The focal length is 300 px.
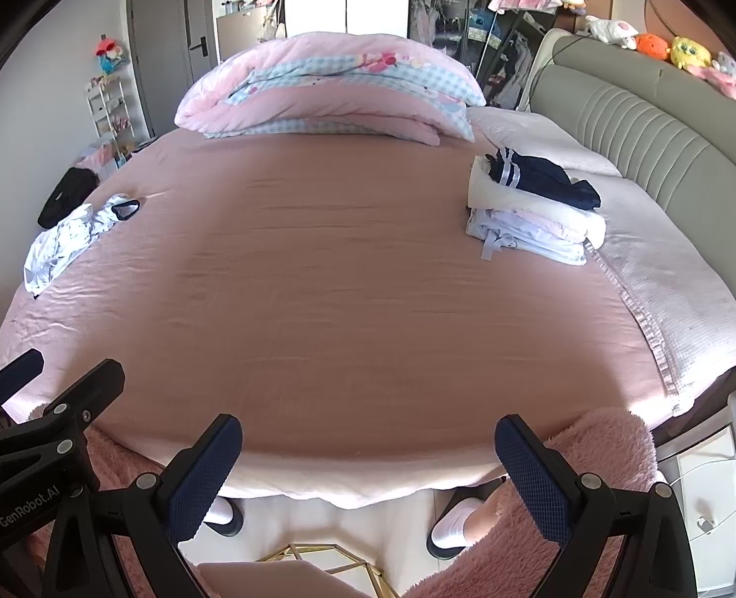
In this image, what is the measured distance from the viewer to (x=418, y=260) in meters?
0.404

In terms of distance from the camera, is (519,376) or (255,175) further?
(255,175)

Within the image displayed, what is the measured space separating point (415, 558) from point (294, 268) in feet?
2.644

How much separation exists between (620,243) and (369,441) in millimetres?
591

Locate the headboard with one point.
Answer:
(665, 149)

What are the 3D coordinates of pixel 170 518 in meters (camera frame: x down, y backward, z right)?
(0.050, -0.046, -0.048)

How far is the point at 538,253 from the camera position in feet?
1.406

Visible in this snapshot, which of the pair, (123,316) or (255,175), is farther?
(255,175)

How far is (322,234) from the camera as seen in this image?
439 mm

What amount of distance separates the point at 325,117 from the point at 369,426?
0.790 metres

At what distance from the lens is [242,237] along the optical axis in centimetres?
44.1

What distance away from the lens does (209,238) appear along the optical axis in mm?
445

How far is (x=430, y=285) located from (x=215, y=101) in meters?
0.902

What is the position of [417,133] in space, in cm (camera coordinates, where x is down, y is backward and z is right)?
(-44.1, -70.8, 12.6)

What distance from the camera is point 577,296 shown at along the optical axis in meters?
0.373

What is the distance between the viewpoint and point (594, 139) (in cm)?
76.5

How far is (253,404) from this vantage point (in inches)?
10.60

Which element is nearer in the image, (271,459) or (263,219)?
(271,459)
